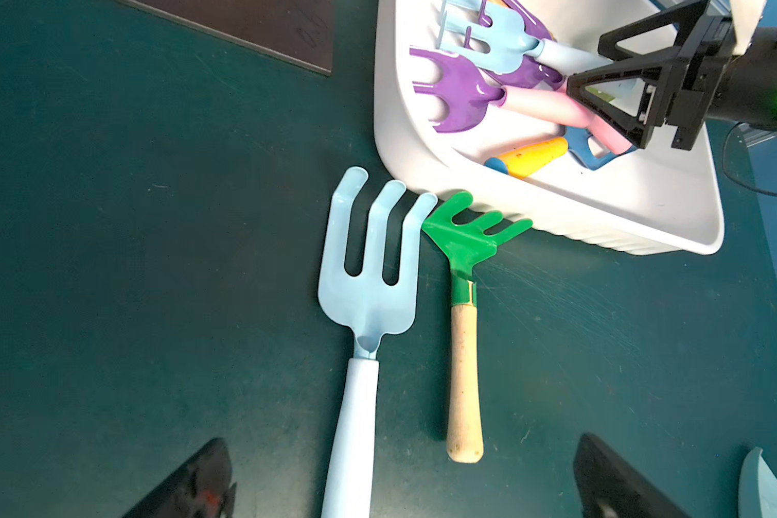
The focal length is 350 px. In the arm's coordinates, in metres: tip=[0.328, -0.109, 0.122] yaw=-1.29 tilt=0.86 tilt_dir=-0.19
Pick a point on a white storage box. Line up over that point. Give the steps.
White storage box: at (643, 207)
Spot straight below the gripper: (307, 385)
Error right in the image ≈ 0.335 m
Error up in the image ≈ 0.147 m
Image right, in the arm's axes = (cos(yaw), sin(yaw)) = (cos(-1.29), sin(-1.29)) = (0.277, -0.961)
Image up, in the arm's axes = (-sin(yaw), cos(yaw)) = (0.961, 0.277)
Move = error right × image right + error up × image up = 0.335 × (0.277, -0.961) + 0.147 × (0.961, 0.277) = (0.234, -0.281) m
New position = tip + move = (0.328, -0.109) + (0.234, -0.281) = (0.562, -0.390) m
Length of the move = √(0.234² + (-0.281)²) = 0.366 m
Lined up already (within 0.02 m)? 0.366 ≥ 0.02, so no
